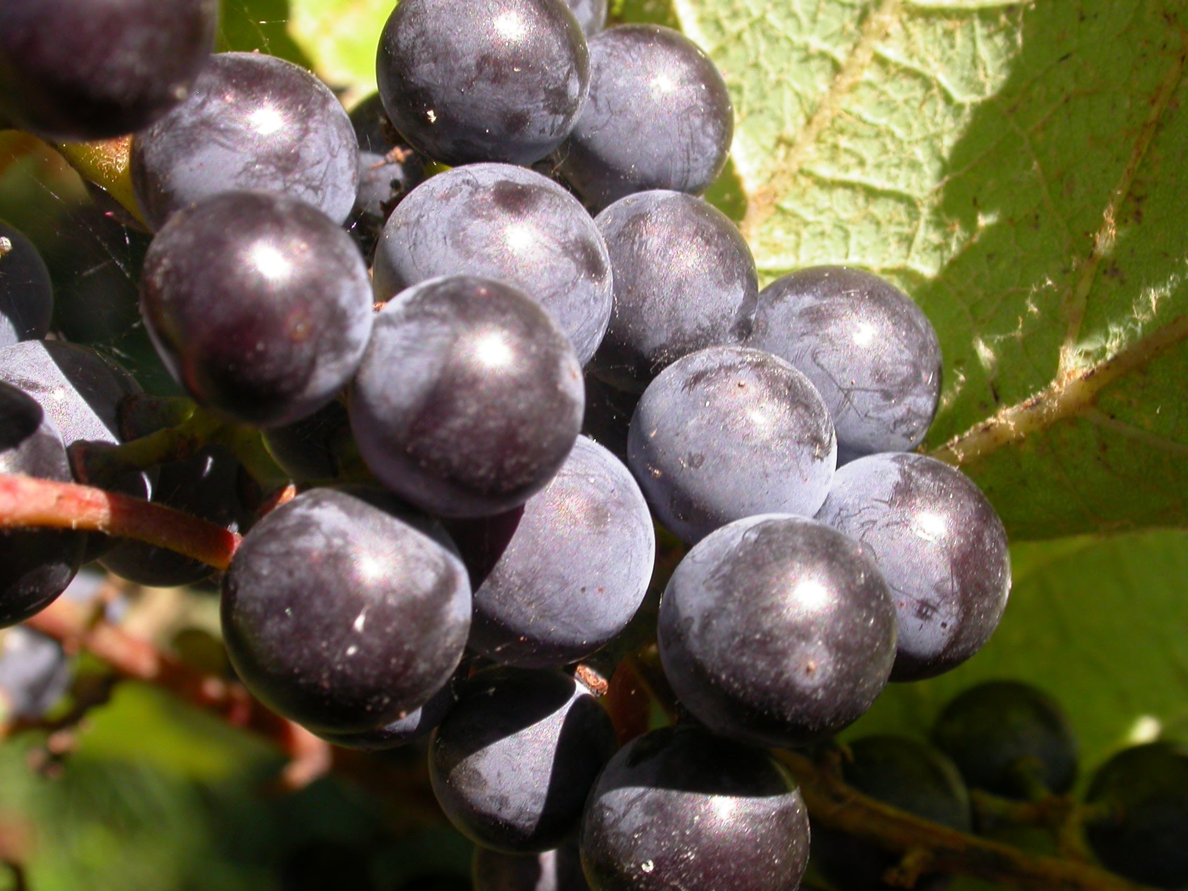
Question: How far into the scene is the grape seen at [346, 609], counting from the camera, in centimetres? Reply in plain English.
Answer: Roughly 8.9 centimetres from the viewpoint.

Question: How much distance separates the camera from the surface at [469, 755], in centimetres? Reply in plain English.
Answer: About 10.4 centimetres.

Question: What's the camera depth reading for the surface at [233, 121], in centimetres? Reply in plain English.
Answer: I'd say 9.8 centimetres.

